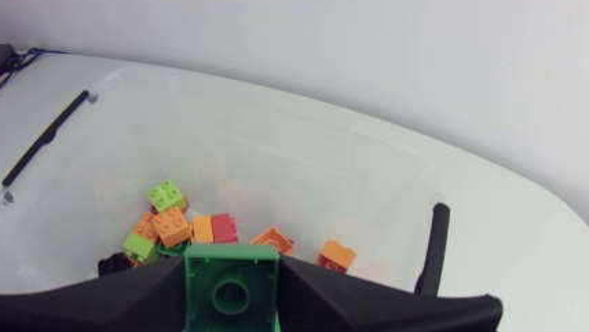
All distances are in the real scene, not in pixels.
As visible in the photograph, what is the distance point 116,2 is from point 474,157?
0.662m

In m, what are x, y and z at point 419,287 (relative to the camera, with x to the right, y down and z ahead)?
(0.066, 0.059, 0.143)

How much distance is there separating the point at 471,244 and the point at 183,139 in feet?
1.371

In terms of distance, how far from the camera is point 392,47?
389 millimetres

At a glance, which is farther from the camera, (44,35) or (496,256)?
(44,35)

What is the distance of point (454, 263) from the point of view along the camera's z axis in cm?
33.7

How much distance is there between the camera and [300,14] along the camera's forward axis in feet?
1.297

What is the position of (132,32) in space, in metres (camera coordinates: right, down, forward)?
(-0.291, -0.258, 0.492)

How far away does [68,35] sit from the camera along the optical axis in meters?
0.532

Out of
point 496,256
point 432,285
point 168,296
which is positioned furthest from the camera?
point 496,256

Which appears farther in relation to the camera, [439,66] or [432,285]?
[439,66]

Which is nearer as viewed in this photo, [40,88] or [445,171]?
[445,171]

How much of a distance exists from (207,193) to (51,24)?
604mm

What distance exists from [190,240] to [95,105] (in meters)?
0.340

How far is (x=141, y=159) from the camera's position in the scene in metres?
0.396

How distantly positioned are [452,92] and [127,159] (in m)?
0.473

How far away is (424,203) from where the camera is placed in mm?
385

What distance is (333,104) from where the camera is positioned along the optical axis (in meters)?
0.496

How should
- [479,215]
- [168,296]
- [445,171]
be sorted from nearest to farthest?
[168,296] → [479,215] → [445,171]

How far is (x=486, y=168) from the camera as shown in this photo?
1.415 ft

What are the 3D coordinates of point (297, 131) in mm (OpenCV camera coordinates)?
(5, -48, 442)

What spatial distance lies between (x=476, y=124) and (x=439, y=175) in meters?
0.109

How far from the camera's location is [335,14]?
14.96 inches
